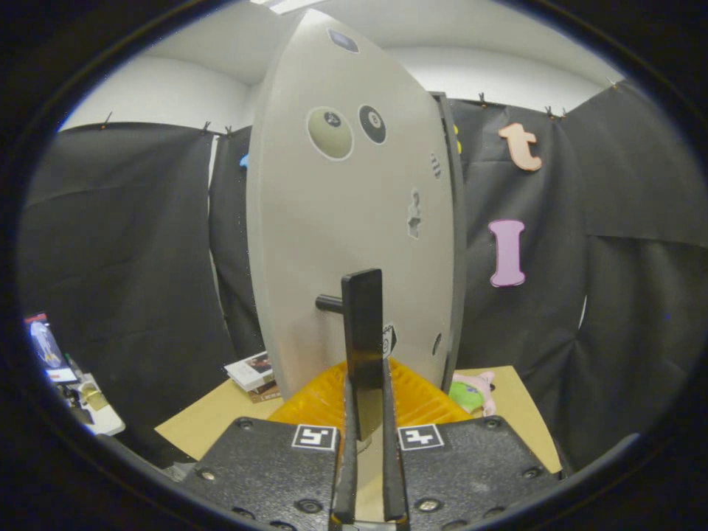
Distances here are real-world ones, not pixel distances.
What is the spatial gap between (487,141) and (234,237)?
1256mm

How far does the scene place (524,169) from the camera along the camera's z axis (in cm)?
72.3

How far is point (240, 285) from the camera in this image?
1.051 metres

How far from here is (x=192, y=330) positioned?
0.923m

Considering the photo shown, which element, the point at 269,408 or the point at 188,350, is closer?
the point at 269,408

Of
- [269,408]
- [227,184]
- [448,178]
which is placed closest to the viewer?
[448,178]

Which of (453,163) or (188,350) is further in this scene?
(188,350)

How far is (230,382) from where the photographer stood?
29.69 inches

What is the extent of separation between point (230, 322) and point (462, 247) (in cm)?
116.4

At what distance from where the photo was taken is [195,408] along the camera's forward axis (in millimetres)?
540

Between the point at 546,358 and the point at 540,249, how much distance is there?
623 mm

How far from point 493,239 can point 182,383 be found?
1.638 m

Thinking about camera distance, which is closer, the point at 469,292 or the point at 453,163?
the point at 453,163

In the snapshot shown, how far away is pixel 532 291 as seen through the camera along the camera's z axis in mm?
793

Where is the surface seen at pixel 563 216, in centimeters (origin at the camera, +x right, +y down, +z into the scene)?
(88.7, -24.7, 69.1)

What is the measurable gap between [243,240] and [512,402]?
1.343 metres

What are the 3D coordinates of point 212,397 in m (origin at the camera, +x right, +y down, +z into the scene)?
(-0.544, 0.562, 0.632)

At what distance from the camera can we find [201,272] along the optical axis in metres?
0.997

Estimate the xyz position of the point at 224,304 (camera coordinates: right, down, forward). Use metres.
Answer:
(-0.676, 0.232, 1.091)

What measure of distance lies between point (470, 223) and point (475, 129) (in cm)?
50.1

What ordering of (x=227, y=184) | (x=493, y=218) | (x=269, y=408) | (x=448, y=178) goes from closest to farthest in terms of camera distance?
(x=448, y=178) < (x=269, y=408) < (x=493, y=218) < (x=227, y=184)

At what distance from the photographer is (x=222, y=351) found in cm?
104.1

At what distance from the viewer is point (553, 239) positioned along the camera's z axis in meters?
0.727
